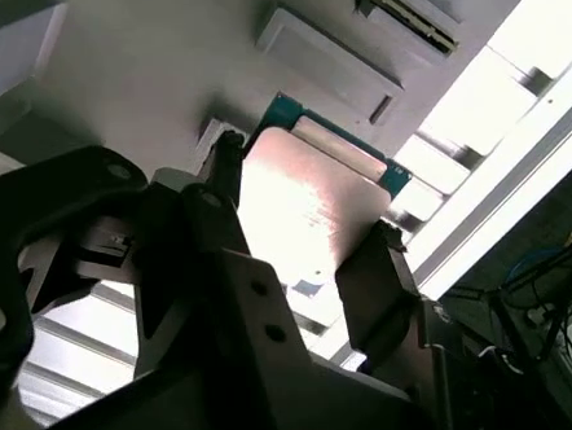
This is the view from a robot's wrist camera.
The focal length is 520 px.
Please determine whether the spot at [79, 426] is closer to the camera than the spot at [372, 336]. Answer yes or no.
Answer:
Yes
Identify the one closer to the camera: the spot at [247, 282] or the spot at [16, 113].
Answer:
Looking at the spot at [247, 282] and the spot at [16, 113], the camera sits closer to the spot at [247, 282].
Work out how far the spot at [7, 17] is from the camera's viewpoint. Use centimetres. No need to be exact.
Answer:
The estimated depth of the spot at [7, 17] from the camera is 16 centimeters.
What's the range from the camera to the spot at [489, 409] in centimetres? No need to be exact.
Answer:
Seen from the camera, the spot at [489, 409] lies at a depth of 9 centimeters.
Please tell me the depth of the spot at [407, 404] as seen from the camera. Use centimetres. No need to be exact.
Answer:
The camera is separated from the spot at [407, 404] by 9 centimeters.
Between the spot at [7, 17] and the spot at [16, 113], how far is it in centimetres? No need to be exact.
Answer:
Measured point to point, the spot at [16, 113] and the spot at [7, 17] are 6 centimeters apart.
